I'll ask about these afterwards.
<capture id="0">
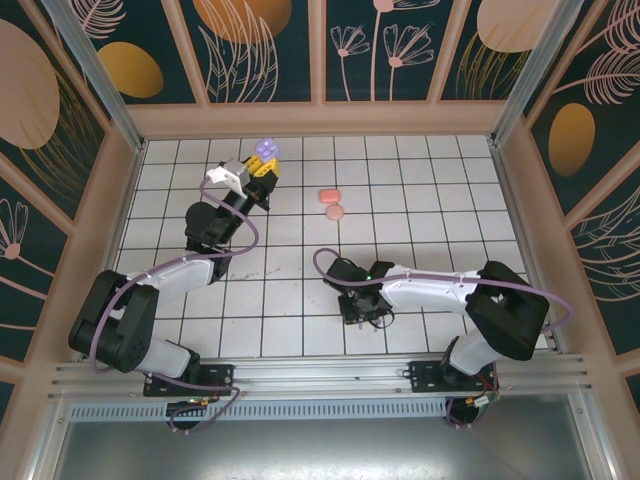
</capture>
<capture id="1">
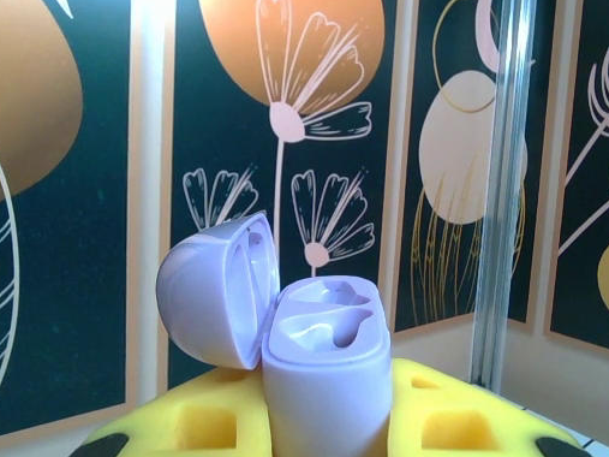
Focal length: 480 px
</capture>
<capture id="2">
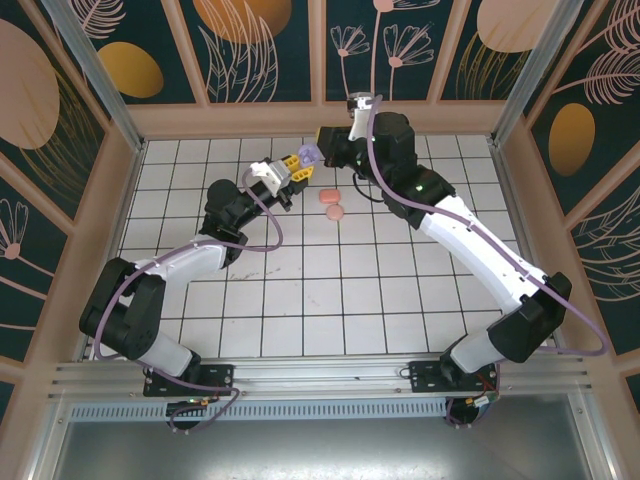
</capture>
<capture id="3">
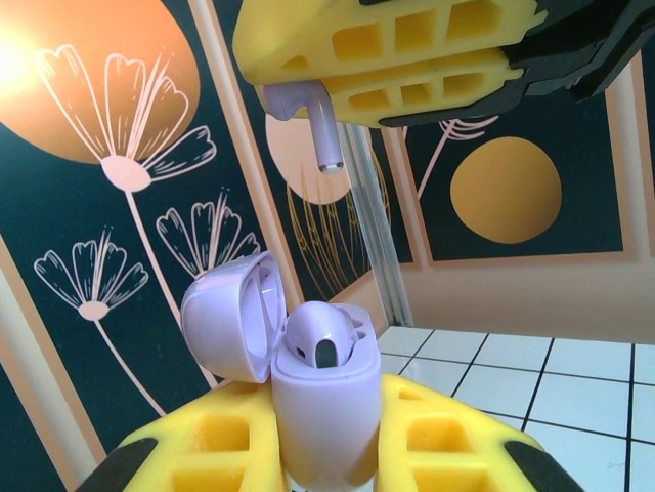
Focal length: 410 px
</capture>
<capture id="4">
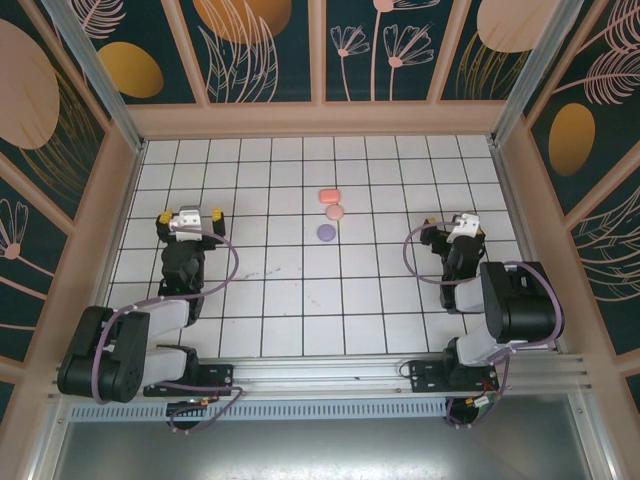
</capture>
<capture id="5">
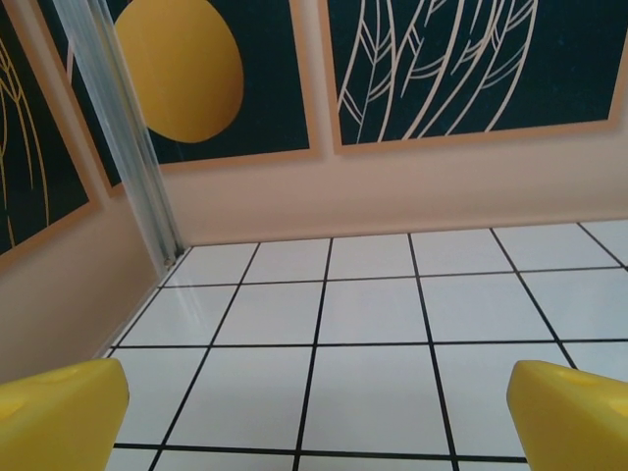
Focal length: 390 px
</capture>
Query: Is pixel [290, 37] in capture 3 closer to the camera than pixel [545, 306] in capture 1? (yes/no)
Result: yes
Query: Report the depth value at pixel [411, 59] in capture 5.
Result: 0.440 metres
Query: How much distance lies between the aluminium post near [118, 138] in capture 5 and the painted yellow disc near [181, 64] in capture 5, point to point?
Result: 0.126 metres
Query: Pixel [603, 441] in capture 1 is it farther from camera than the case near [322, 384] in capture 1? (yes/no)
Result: yes
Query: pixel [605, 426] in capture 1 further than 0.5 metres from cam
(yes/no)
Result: yes
